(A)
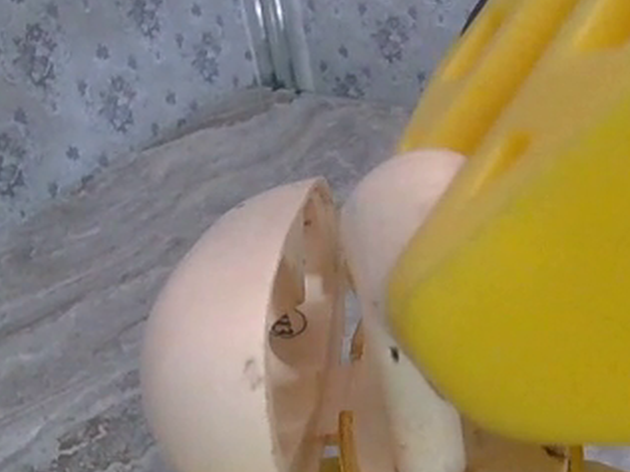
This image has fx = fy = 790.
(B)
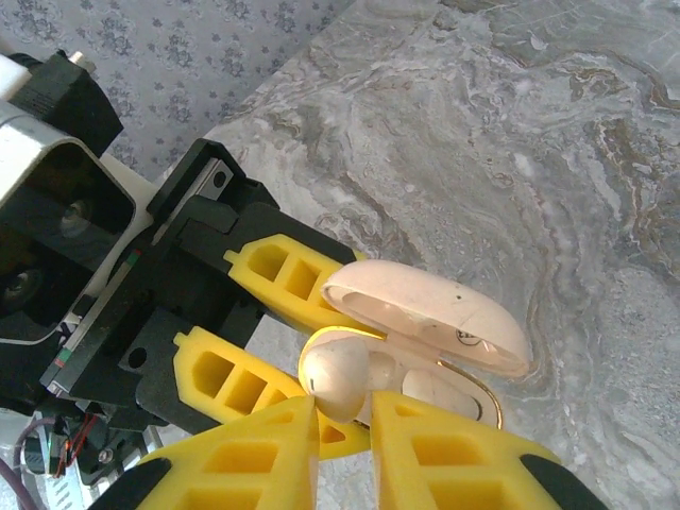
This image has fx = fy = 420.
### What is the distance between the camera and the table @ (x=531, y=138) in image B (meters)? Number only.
0.420

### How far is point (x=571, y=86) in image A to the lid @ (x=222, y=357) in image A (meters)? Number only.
0.032

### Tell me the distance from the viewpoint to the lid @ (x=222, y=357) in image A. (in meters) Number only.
0.061

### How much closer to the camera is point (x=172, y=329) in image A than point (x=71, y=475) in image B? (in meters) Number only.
0.366

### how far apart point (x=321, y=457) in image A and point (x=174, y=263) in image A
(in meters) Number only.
0.471

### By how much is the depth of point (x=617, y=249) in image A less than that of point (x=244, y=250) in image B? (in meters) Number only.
0.093

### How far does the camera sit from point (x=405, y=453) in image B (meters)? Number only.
0.065

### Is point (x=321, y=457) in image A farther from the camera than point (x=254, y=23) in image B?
nope

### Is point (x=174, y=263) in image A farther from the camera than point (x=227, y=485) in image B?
yep

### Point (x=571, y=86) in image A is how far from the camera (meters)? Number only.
0.046

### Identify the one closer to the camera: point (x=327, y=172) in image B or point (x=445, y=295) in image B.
point (x=445, y=295) in image B

